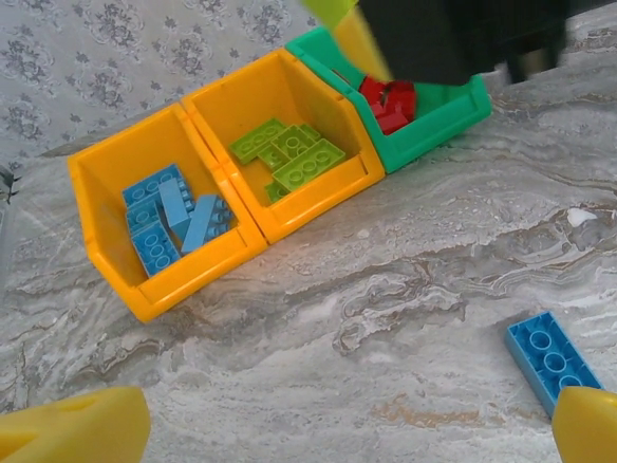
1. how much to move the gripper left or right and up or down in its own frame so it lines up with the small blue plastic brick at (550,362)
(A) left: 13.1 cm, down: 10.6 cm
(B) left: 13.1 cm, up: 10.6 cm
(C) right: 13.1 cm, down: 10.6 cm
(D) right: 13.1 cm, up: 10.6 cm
C
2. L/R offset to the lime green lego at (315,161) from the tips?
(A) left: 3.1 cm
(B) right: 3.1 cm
A
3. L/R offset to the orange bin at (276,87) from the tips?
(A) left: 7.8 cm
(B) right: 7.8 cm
A
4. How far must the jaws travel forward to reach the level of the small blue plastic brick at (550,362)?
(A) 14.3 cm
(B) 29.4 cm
A
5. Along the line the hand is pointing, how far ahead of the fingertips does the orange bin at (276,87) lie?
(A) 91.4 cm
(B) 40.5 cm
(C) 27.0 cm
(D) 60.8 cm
B
